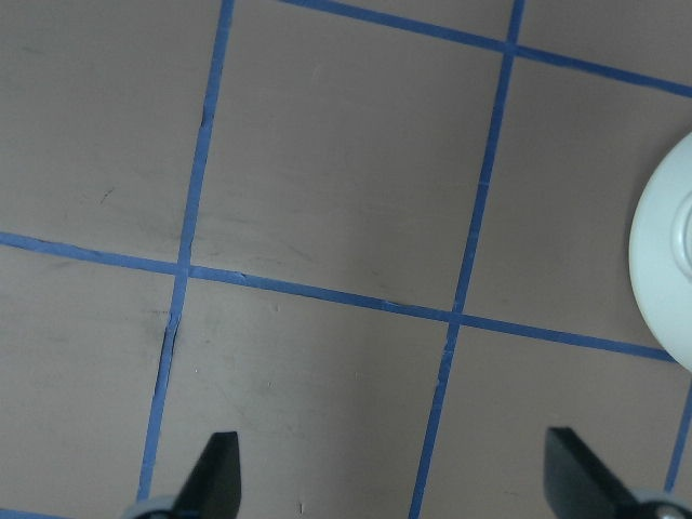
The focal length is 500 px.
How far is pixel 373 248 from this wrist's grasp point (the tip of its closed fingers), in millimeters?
283

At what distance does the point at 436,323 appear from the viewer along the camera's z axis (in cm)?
44.5

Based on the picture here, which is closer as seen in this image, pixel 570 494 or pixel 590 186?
pixel 570 494

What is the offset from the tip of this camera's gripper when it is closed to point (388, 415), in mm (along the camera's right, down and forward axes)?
(22, 82, 288)

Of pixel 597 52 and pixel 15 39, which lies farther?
pixel 597 52

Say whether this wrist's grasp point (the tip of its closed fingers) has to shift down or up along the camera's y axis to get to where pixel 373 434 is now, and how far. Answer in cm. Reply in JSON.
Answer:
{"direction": "down", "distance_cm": 9.9}

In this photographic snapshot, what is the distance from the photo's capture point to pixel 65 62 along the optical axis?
1.321 feet

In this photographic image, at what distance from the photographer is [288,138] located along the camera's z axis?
422 mm

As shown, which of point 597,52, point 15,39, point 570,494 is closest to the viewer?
point 570,494

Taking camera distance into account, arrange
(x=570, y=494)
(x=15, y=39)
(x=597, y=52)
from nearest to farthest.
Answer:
(x=570, y=494) → (x=15, y=39) → (x=597, y=52)

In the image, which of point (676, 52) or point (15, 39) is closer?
point (15, 39)

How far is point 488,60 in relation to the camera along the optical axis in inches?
16.91

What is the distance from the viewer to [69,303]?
1.373 ft

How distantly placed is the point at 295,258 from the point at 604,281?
0.280m

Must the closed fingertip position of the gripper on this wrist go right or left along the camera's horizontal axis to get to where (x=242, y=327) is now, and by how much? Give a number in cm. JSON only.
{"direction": "left", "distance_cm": 10.5}

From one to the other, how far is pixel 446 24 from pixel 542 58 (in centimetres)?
8.9

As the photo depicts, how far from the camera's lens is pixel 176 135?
0.414 metres

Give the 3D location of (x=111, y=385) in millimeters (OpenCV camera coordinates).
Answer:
(-204, 109, 427)

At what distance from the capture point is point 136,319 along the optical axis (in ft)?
1.391

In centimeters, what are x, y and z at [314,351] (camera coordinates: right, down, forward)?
(-3.2, 8.2, 43.8)

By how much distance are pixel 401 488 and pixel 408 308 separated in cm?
16.5

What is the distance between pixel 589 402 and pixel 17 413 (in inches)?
19.91

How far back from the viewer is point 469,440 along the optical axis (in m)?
0.456

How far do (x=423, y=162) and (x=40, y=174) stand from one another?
0.318 meters

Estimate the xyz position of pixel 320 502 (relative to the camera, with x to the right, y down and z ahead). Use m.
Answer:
(-0.027, 0.220, 0.450)

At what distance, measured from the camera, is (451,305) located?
17.50 inches

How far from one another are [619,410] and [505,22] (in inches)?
14.39
